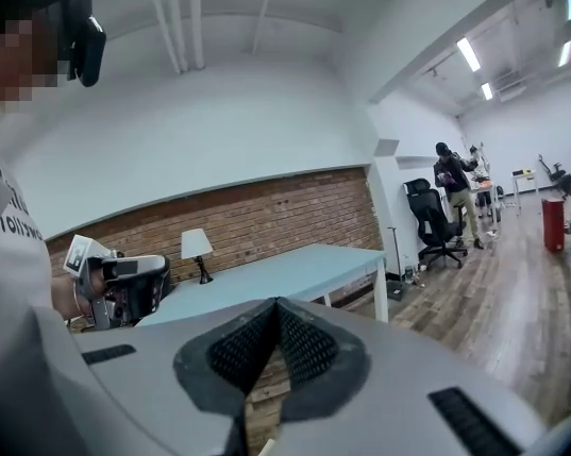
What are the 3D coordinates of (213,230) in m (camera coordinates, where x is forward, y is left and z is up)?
(1.256, 0.600, -0.021)

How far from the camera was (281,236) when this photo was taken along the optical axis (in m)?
1.435

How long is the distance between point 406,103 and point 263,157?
117.13 inches

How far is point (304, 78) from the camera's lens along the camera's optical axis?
144.8 centimetres

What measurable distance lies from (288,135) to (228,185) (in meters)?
0.730

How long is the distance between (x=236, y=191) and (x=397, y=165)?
194.0 centimetres

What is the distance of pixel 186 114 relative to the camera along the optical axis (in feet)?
3.514

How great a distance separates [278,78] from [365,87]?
100.2 cm

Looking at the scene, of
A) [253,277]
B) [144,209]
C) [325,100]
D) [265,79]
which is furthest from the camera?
[325,100]

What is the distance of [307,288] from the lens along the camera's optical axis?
61.2cm

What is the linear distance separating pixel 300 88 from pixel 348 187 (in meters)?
1.243

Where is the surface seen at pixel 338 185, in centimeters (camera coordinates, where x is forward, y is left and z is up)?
(165.6, -57.8, 45.6)

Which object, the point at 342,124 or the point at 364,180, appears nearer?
the point at 342,124

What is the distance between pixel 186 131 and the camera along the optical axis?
1.076m

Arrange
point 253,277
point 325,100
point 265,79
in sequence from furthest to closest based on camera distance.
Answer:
1. point 325,100
2. point 265,79
3. point 253,277

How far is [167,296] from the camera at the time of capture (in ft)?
2.688

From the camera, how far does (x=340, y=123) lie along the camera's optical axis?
155.3 centimetres

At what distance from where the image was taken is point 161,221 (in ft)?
3.668

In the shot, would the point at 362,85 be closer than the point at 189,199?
No

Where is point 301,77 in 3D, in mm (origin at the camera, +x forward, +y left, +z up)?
(1435, -207, 1761)

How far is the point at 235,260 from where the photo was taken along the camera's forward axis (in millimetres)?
1304

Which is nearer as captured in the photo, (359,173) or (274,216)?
(274,216)

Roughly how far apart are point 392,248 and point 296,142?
1587 mm
